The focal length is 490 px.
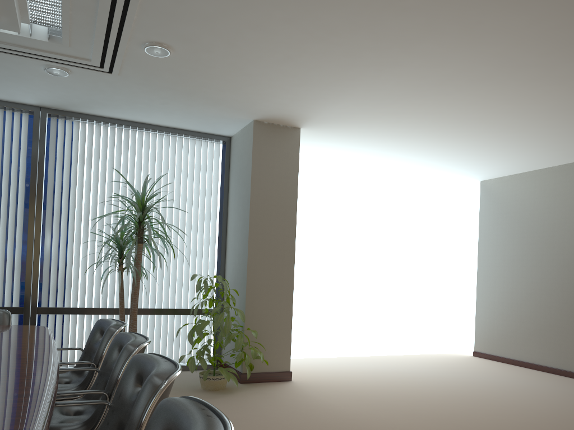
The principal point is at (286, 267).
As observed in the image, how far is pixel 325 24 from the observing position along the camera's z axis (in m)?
3.47

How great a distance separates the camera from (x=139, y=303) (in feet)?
20.1

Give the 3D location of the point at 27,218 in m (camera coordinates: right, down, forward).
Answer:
(-2.96, -0.57, 5.65)

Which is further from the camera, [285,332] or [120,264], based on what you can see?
[285,332]

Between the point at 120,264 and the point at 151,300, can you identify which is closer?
the point at 120,264

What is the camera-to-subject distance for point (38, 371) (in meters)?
2.39

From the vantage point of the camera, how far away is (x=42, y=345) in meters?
3.17

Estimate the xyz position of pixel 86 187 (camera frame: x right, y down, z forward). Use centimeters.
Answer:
(-239, -95, 587)

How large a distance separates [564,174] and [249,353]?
5.22 metres

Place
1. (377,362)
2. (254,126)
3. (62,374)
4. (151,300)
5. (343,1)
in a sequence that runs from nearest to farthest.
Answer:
(343,1) → (62,374) → (254,126) → (151,300) → (377,362)

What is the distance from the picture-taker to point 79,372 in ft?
12.5

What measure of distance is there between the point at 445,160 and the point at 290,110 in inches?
119

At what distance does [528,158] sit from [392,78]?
11.7ft

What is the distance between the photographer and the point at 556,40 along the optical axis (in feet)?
11.7

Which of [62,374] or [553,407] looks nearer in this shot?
[62,374]

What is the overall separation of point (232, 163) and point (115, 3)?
10.3 feet

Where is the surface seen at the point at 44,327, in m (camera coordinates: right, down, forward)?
(-2.01, 0.49, 4.08)

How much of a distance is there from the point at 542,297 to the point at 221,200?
494cm

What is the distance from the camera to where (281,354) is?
5.86m

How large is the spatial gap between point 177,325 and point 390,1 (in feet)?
14.7

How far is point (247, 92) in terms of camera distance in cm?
484

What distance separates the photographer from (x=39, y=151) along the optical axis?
5.55m

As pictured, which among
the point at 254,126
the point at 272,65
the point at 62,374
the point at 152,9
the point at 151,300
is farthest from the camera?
the point at 151,300
